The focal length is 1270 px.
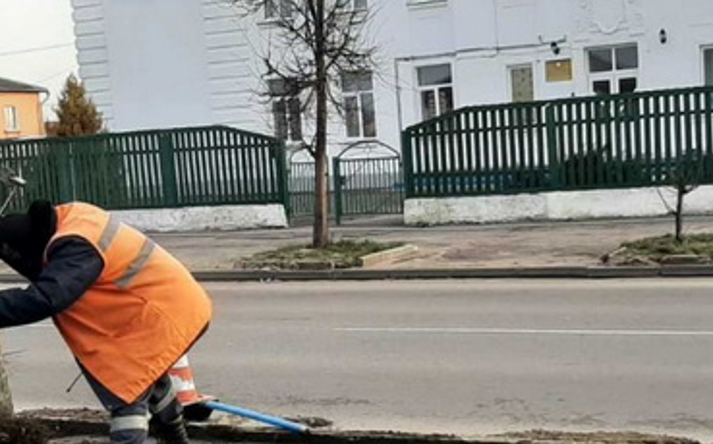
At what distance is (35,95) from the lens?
71.4 meters

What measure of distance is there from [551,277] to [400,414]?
7.83 m

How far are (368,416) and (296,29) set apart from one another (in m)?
12.4

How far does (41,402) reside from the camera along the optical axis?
9.22 m

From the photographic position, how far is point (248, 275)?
1799 cm

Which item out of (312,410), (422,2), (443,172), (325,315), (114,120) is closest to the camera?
(312,410)

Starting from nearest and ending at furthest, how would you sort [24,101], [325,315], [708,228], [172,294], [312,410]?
[172,294]
[312,410]
[325,315]
[708,228]
[24,101]

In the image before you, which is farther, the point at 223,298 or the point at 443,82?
the point at 443,82

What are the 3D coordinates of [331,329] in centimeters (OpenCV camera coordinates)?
(-24, 103, 1215)

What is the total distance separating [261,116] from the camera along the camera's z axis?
3444cm

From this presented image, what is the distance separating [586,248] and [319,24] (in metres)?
5.07

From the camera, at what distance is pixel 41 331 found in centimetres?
1326

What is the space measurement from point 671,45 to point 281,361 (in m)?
20.3

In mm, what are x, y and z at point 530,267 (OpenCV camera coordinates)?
(2210, 576, 16041)

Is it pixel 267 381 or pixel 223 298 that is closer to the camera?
pixel 267 381

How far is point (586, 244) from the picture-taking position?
58.6ft

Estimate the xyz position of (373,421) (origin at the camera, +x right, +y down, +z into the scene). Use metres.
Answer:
(0.11, 1.23, 7.78)

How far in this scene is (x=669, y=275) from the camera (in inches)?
580

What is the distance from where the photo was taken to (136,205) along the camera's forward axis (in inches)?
1008

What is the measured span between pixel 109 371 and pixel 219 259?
1412 centimetres

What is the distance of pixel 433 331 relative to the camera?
11.6m

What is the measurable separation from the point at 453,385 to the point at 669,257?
6986mm

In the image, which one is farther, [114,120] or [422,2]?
[114,120]
